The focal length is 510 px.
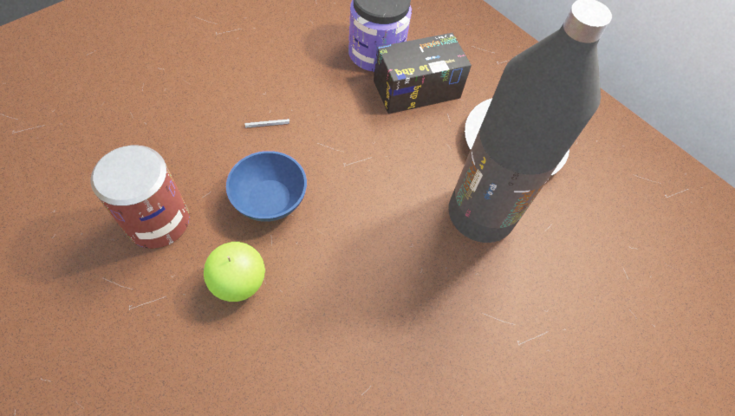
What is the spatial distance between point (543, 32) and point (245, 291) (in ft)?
2.32

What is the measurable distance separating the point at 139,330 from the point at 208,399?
11.0 centimetres

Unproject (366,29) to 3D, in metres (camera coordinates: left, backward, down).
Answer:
(0.002, -0.689, -0.242)

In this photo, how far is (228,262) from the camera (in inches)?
20.89

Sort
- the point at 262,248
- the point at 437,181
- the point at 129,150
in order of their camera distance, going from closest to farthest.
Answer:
the point at 129,150
the point at 262,248
the point at 437,181

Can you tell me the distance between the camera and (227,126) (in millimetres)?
690

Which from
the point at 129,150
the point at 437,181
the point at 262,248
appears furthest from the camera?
the point at 437,181

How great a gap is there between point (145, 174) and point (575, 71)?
1.366 ft

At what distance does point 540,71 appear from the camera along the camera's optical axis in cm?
41.5

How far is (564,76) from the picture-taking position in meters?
0.41

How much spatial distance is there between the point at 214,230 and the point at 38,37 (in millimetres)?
431

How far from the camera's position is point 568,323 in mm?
586

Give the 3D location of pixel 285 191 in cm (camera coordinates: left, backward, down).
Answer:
(10.4, -64.2, -2.0)

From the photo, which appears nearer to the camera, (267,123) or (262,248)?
(262,248)

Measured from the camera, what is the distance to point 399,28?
0.69m

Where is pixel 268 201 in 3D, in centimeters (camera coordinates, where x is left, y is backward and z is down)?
(12.4, -63.3, -0.8)

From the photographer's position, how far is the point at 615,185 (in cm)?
68.7

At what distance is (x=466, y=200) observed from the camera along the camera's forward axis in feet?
1.91

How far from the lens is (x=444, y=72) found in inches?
26.76

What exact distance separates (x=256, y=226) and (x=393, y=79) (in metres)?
0.26

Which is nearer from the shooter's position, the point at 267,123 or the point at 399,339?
the point at 399,339

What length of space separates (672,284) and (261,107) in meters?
0.58
